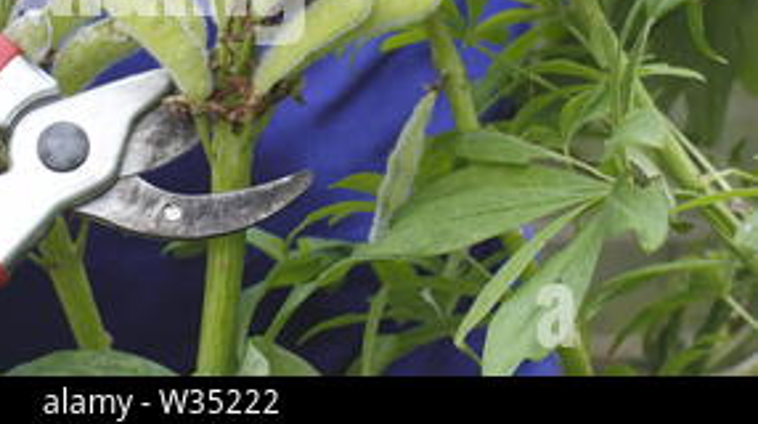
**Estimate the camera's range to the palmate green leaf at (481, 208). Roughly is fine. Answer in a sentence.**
I'd estimate 63 cm.

